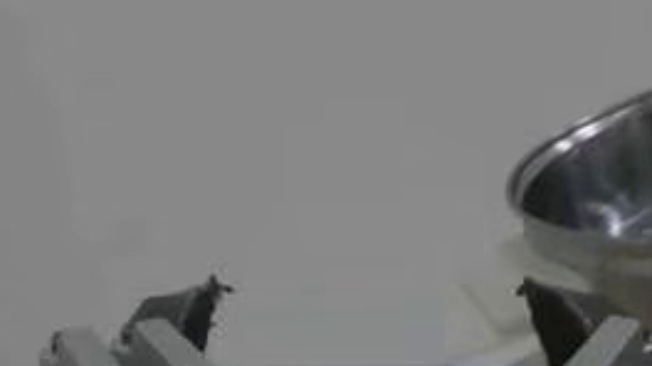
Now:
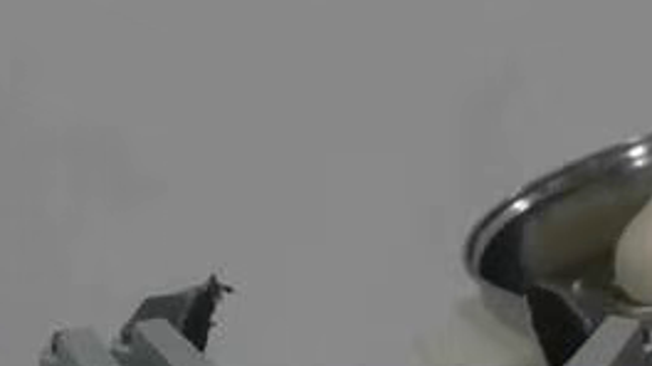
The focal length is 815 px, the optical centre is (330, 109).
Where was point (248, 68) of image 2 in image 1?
[280, 11]
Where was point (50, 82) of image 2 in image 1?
[82, 25]
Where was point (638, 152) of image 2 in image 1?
out of view
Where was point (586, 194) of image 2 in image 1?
[631, 134]
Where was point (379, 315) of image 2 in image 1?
[410, 260]
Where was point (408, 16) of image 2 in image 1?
out of view
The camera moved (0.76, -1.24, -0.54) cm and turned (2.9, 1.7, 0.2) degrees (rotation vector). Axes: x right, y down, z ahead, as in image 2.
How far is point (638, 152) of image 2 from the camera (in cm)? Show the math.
Match in image 1: out of view, so can't triangulate
Estimated depth ≈ 52.0 cm
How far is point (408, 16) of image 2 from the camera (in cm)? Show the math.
Match in image 1: out of view, so can't triangulate
Estimated depth ≈ 68.0 cm
